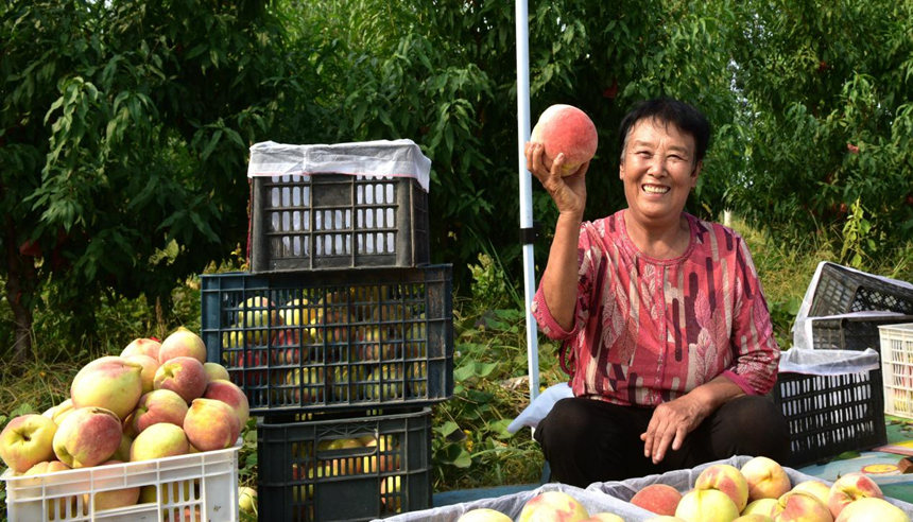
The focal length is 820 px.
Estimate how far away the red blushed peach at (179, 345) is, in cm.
232.6
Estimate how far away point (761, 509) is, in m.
1.582
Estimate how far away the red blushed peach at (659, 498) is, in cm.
157.8
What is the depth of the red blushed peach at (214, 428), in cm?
200.4
